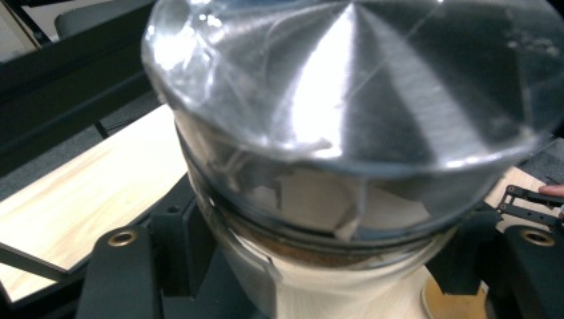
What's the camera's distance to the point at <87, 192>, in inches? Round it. 14 inches.
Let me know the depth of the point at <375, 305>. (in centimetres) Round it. 30 centimetres.
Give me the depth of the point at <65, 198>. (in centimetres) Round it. 36 centimetres.
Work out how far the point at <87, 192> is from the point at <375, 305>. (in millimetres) 370 millimetres.
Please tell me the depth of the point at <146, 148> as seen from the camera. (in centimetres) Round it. 41 centimetres.
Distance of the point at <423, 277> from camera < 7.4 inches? No.
